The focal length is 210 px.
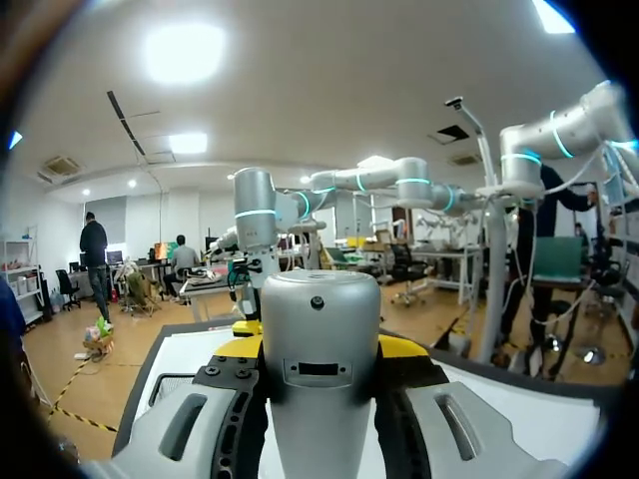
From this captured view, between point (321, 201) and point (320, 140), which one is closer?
point (321, 201)

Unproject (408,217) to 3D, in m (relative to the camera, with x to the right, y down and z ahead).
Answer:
(2.354, -0.844, 5.559)

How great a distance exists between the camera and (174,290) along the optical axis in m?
3.39

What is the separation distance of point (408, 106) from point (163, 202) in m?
5.11

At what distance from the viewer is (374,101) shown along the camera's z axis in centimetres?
202.6

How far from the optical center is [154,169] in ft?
9.02

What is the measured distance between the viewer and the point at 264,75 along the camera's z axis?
1483 mm

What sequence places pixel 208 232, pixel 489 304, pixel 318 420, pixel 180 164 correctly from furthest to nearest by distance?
pixel 208 232 → pixel 180 164 → pixel 489 304 → pixel 318 420

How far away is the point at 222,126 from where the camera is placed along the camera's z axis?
2286 millimetres

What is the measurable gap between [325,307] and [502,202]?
103.5cm

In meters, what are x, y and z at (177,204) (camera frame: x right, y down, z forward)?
(-3.310, -0.970, 3.842)

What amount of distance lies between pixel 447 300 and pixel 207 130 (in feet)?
14.14

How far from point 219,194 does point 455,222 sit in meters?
4.86

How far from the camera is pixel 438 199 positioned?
723mm

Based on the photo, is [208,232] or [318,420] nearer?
[318,420]

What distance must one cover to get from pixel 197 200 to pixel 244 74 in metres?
3.46

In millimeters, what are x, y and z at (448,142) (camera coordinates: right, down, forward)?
(2150, -1823, 2876)

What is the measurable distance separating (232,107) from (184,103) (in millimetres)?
605

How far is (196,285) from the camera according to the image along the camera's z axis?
136.7cm

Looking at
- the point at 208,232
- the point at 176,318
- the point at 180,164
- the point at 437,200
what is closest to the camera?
the point at 437,200

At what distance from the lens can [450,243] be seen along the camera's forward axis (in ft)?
9.80

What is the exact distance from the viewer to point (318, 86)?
1.76 m

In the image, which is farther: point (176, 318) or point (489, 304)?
point (176, 318)
